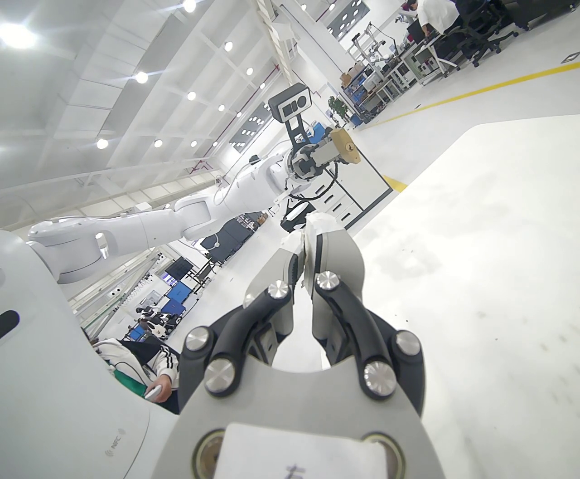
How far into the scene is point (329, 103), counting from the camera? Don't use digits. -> Five hundred seventy-two centimetres
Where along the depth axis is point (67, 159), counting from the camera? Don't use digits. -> Three hundred forty-eight centimetres
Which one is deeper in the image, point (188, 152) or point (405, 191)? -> Point (188, 152)
